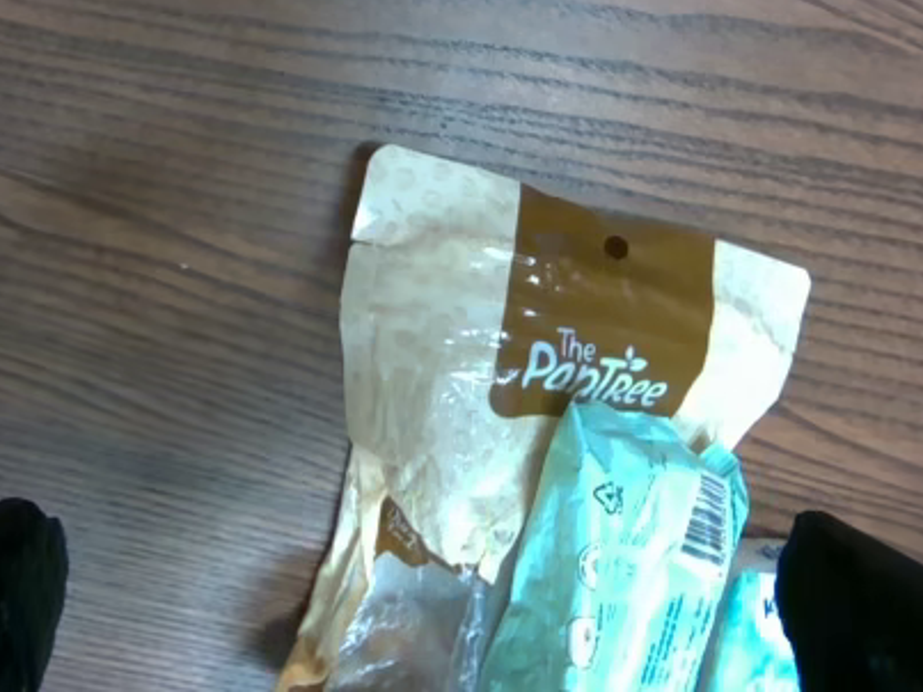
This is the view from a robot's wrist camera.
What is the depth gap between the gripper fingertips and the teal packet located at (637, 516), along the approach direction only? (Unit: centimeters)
8.2 centimeters.
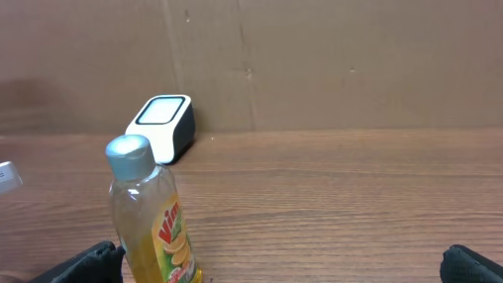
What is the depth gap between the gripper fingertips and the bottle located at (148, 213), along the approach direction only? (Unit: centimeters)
12.9 centimeters.
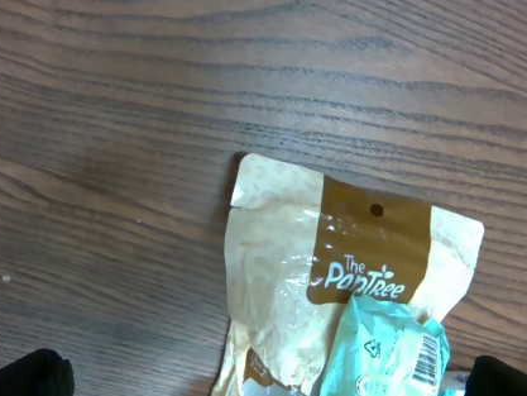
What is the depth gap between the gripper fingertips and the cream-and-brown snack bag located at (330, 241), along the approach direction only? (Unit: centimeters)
10.7 centimeters.
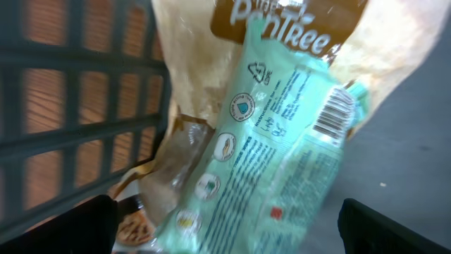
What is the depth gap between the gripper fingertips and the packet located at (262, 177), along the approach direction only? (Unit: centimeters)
2.2 centimeters.
